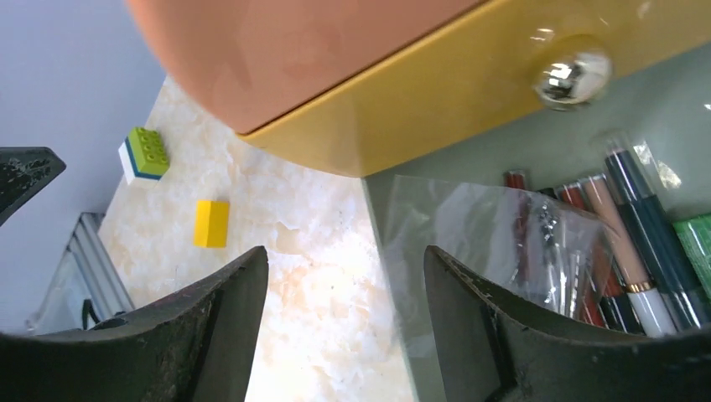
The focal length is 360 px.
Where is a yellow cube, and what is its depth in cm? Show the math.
Pixel: (213, 209)
Edge pixels: (209, 247), (213, 201)
Span in the image = √((213 - 209)² + (247 - 201)²) = 46 px
Physical span ≈ 4.9 cm
Distance = focal length × physical span / span in the image = 360 × 4.9 / 46 = 38.3 cm
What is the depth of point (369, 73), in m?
0.109
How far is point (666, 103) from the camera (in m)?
0.181
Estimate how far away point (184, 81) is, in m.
0.103
